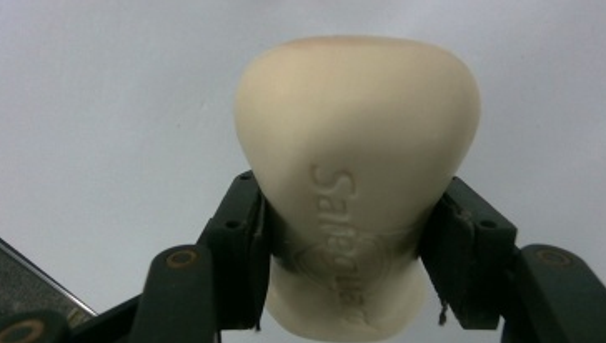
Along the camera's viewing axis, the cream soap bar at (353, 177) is 3 inches out.
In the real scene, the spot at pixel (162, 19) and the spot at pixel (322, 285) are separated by 5 inches, point to point.
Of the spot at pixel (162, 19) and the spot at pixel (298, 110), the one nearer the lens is the spot at pixel (298, 110).
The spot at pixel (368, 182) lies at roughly 3 inches from the camera.
